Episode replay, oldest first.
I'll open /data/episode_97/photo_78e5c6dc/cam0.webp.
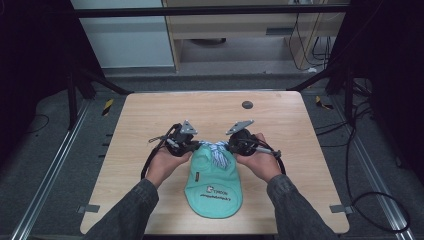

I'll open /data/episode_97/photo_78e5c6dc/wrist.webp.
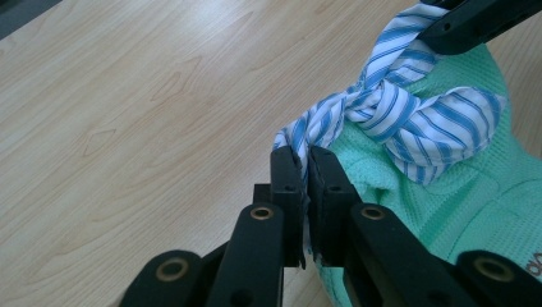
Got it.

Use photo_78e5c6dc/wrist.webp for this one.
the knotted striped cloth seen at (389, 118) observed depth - 100 mm
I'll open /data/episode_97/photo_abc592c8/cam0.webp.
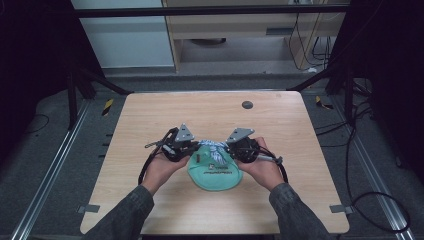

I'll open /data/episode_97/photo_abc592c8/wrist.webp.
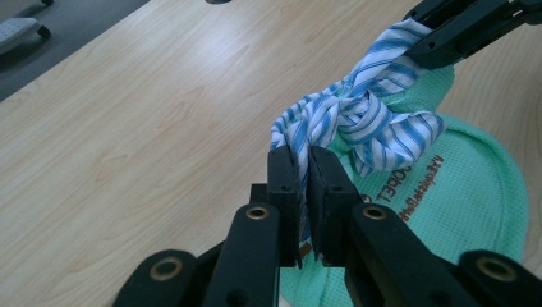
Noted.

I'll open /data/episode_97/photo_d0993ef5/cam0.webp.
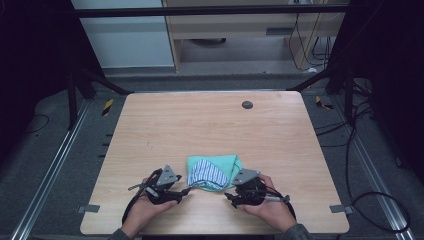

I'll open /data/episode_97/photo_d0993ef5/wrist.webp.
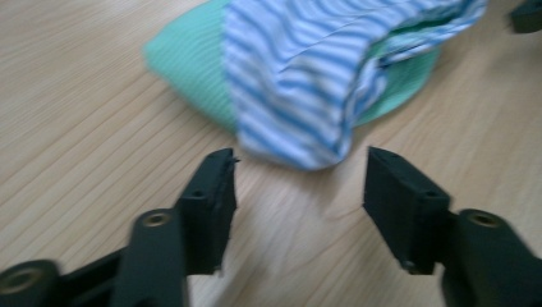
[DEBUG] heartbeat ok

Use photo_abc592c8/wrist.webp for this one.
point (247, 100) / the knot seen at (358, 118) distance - 167 mm
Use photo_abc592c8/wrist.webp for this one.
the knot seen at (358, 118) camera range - 111 mm
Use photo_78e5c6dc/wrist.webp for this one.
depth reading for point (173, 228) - 191 mm
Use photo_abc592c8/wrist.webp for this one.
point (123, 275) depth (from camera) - 196 mm
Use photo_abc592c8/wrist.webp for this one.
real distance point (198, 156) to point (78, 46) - 1386 mm
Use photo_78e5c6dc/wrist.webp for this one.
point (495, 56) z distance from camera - 230 mm
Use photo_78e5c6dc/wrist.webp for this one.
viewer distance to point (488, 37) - 99 mm
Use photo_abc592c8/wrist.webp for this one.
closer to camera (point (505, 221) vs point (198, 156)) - Point (505, 221)
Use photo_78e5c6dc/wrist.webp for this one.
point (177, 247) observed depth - 186 mm
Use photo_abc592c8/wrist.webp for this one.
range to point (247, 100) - 264 mm
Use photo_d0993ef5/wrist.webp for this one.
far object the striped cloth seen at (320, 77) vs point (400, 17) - Point (400, 17)
